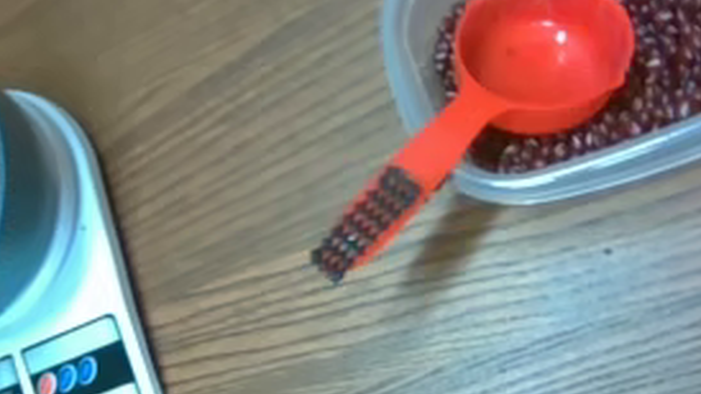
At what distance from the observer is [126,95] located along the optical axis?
18.60 inches

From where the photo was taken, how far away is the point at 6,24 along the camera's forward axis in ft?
1.680

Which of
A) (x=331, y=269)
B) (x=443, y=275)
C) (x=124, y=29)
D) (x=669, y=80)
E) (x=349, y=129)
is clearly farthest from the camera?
(x=124, y=29)

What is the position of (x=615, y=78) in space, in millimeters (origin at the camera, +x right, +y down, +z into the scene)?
(96, -44, 346)

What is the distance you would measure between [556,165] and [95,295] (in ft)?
0.775

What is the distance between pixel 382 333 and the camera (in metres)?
0.402

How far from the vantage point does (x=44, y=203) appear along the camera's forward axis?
407mm

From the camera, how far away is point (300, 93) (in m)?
0.438

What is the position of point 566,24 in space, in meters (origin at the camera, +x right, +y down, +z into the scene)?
(0.084, -0.069, 0.370)

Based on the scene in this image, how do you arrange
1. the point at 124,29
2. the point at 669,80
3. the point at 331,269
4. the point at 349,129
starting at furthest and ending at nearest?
the point at 124,29
the point at 349,129
the point at 669,80
the point at 331,269

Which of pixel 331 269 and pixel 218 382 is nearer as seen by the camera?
pixel 331 269

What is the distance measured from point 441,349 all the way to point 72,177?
0.695 ft

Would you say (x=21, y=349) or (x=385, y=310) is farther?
(x=21, y=349)

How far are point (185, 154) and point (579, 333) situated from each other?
0.712ft

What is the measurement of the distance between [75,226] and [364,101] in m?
0.166

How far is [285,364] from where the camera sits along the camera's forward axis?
1.356 feet

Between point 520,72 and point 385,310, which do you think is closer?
point 520,72

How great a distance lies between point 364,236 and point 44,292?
8.21 inches

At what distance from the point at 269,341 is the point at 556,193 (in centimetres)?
16.3

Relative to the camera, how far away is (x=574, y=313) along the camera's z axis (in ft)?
1.242

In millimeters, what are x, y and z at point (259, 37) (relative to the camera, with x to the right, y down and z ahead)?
(-50, -85, 451)

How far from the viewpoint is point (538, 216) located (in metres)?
0.391

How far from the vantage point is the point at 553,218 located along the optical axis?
1.275ft
